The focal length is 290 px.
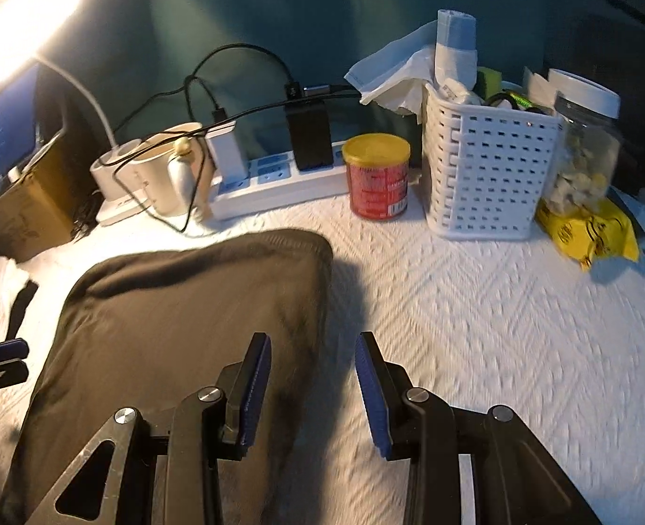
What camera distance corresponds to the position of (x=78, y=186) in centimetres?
31.7

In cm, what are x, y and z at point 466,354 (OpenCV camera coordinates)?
(8.9, 5.6, 15.7)

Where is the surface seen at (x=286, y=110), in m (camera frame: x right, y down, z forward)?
(-0.031, -0.133, 0.230)

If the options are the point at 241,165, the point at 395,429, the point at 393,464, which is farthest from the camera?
the point at 241,165

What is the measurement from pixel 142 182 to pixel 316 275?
23.1cm

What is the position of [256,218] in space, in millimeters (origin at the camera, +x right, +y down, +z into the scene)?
(-64, -42, 274)

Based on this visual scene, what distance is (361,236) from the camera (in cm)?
24.0

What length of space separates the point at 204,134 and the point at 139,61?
0.141 metres

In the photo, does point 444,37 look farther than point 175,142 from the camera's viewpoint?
No

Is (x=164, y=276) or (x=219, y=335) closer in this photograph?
(x=219, y=335)

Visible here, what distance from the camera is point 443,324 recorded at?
174 mm

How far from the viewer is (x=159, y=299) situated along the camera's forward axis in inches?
7.79

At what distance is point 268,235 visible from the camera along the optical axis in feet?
0.686

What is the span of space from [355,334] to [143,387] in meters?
0.142

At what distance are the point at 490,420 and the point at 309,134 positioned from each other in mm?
248

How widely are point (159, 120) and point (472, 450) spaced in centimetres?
42.2

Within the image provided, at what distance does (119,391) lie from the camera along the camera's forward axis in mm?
143

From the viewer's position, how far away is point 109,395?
5.52 inches

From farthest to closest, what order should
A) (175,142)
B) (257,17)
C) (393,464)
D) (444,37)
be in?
1. (175,142)
2. (257,17)
3. (444,37)
4. (393,464)

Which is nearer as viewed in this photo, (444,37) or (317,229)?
(444,37)

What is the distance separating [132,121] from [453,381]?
45.2cm

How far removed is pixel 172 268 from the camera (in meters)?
0.206

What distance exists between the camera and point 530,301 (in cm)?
16.9
